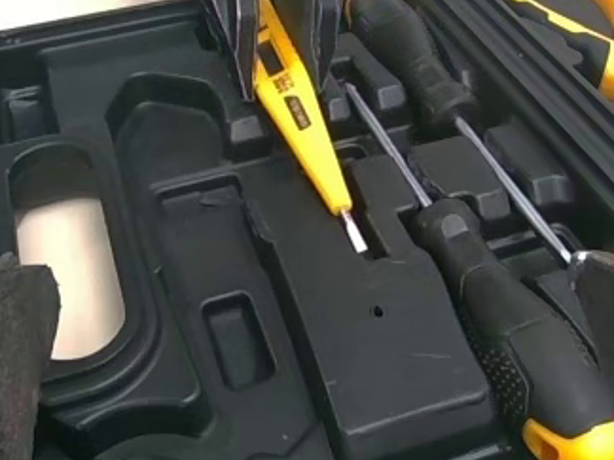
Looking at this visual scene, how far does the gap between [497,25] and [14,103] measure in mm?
185

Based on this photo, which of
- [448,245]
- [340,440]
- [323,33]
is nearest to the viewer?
[340,440]

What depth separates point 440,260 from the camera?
0.701 ft

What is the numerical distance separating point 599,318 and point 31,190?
192mm

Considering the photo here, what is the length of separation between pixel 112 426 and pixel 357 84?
15.3 cm

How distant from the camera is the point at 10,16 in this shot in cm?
33.5

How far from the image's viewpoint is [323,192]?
227mm

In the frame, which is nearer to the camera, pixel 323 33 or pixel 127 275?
pixel 127 275

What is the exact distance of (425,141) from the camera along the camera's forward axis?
26.1cm

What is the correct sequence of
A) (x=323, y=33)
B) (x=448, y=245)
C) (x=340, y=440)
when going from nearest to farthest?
(x=340, y=440), (x=448, y=245), (x=323, y=33)

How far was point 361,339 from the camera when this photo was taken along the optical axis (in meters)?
0.194

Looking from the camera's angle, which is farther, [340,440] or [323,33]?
[323,33]

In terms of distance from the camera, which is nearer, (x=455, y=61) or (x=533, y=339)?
(x=533, y=339)

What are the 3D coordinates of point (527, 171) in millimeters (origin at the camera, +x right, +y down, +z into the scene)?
(69, -19, 237)

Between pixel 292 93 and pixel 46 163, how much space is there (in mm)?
84

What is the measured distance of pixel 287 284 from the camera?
206mm

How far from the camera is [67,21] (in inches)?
11.03

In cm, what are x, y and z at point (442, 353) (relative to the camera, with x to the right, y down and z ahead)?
(3.4, 3.1, 19.3)

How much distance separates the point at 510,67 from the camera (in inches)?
10.27

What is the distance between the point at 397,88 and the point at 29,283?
19.5 centimetres

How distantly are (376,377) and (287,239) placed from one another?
0.051m

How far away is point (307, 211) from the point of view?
8.88 inches

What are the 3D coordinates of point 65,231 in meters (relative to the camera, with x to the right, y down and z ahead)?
(-0.078, 0.001, 0.237)
